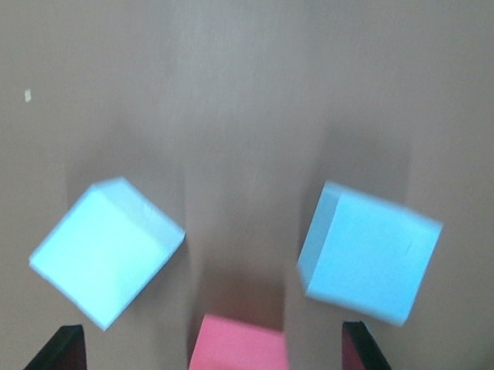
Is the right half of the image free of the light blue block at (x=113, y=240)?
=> yes
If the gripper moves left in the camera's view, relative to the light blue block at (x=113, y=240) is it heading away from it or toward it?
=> toward it
